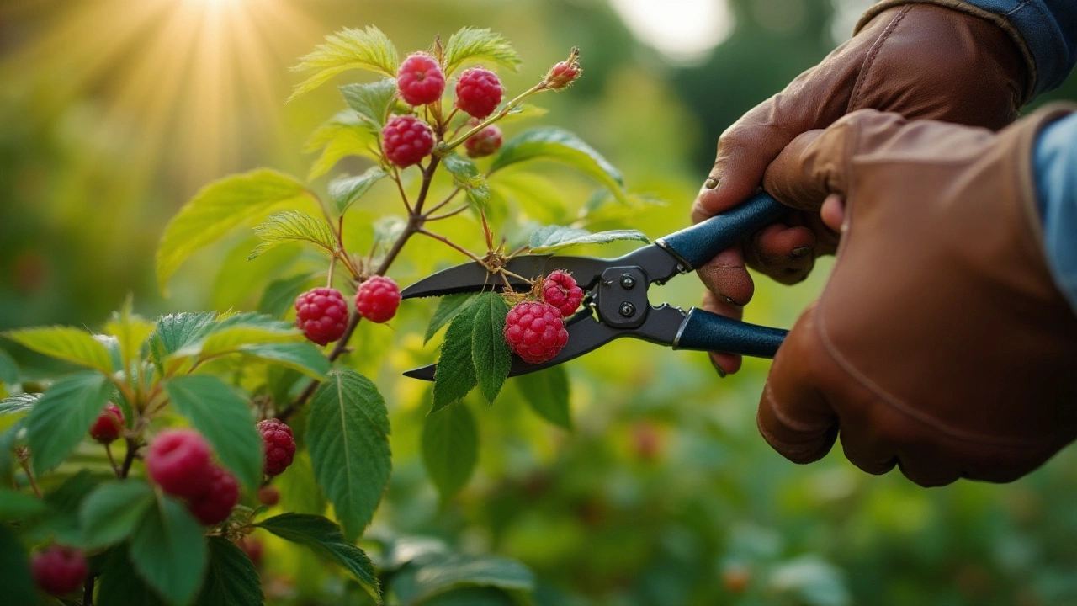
Operator: What is the direct line distance between the pruning shears at pixel 630,292 and the blue shear handle at pixel 723,230?
Robot: Approx. 1.7 inches
Operator: Work out which of the ripe raspberry at pixel 180,463 and the pruning shears at pixel 630,292 is closer to the camera.
Robot: The ripe raspberry
Operator: Ignore everything else; how wide is the blue shear handle at pixel 723,230?
Robot: Approx. 0.5 inches
Operator: How long is the green leaf at pixel 349,445 in reality?
Robot: Approx. 2.1 inches
Operator: I need the actual distance from the ripe raspberry at pixel 180,463 to the green leaf at pixel 349,445, not the on-screen one.
Robot: Approx. 2.4 inches
Operator: How much distance separates the camera from the green leaf at pixel 349,445?
Robot: Approx. 12.5 inches
Operator: Can I get the width of the ripe raspberry at pixel 180,463?
Robot: Approx. 0.8 inches
